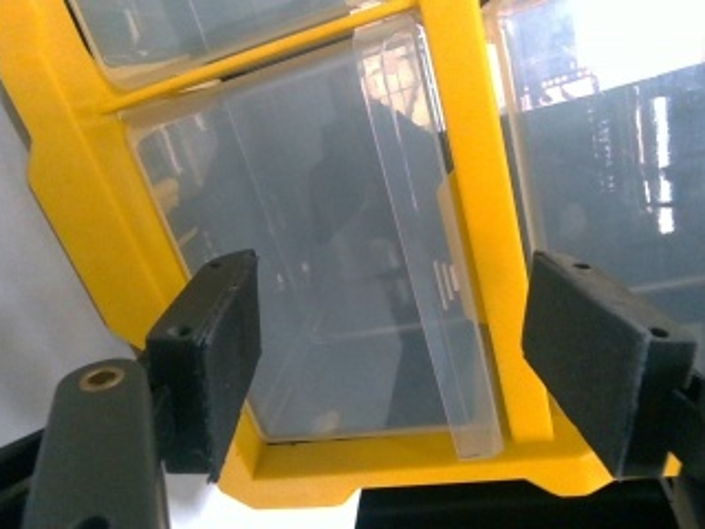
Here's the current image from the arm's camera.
| distant one of the surface at x=117, y=283, the surface at x=47, y=58 | surface at x=117, y=283 |
| the surface at x=448, y=320 ↔ the drawer at pixel x=369, y=254 distance (millimetres) | 27 |
| sensor-to-drawer at pixel x=369, y=254 distance (millimetres) | 127 |
| depth at the surface at x=448, y=320 (millimetres) | 119 |
